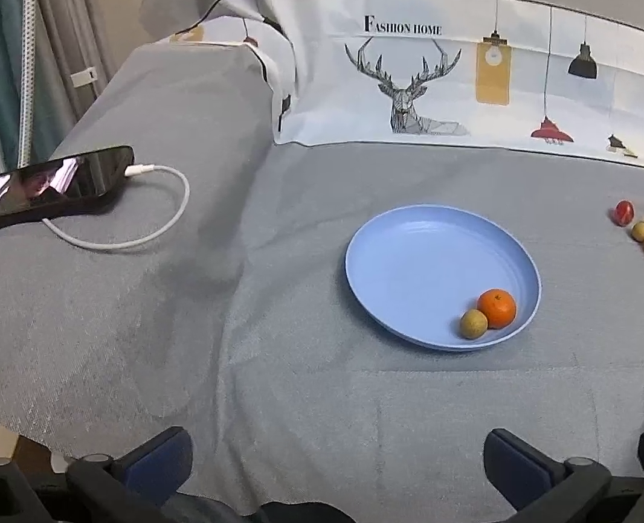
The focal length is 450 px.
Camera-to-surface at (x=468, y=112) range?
Approx. 70.1 cm
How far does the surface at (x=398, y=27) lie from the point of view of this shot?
Approx. 66.2 cm
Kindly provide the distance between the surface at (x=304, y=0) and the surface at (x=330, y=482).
Approx. 68.0 cm
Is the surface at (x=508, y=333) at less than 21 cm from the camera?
No
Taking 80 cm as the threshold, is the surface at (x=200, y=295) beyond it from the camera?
No
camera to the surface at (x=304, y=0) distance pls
Approx. 64.3 cm
